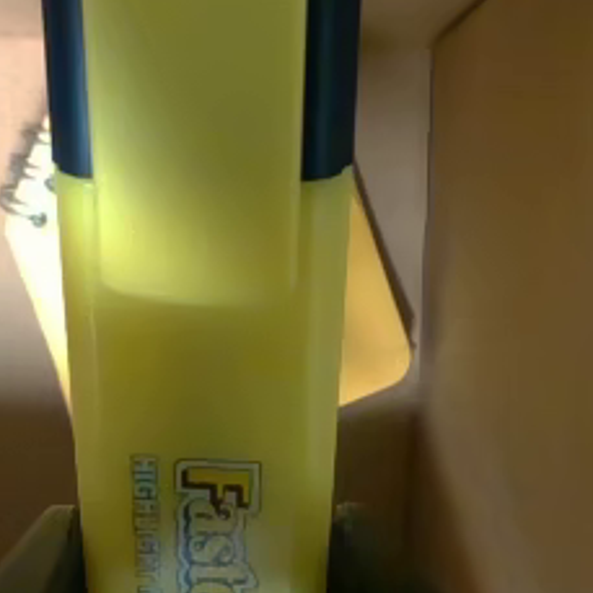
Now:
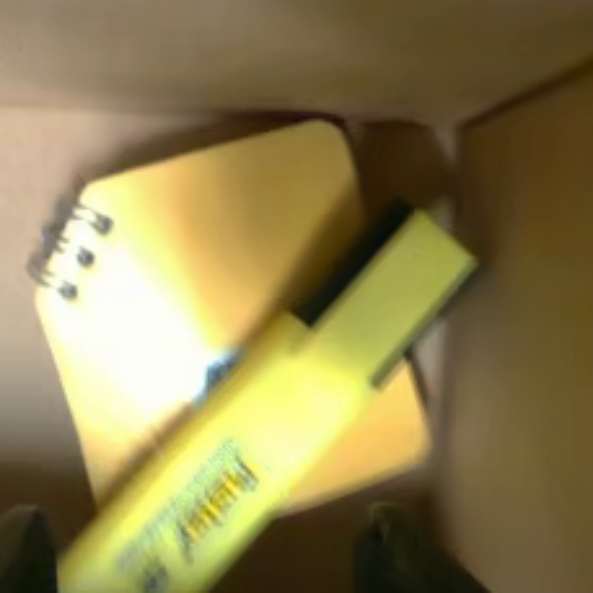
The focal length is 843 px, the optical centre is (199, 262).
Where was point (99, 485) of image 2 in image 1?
[77, 415]
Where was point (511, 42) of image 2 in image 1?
out of view
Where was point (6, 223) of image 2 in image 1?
out of view
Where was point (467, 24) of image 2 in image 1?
out of view
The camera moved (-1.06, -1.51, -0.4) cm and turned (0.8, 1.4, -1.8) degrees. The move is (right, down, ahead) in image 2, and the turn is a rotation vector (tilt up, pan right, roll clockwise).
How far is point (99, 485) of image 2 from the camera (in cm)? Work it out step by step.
In image 1: (77, 415)
Lens distortion: small
With the camera's turn undone = (77, 415) rotated by (-0.8, -1.4, 1.8) degrees = (51, 424)
Parallax in y = 424 - 485 = -61 px
Pixels from centre = 424 - 262 = 162 px
Depth = (focal length * move down - pixels from centre * move ahead) / parallax = (843 * (-1.51) - 162 * (-0.4)) / (-61) = (-1272.93 - (-64.8)) / (-61) = -1208.13 / (-61) = 19.8 cm
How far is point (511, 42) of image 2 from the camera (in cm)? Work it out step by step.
In image 1: out of view, so can't triangulate
Estimated depth ~ 12.7 cm
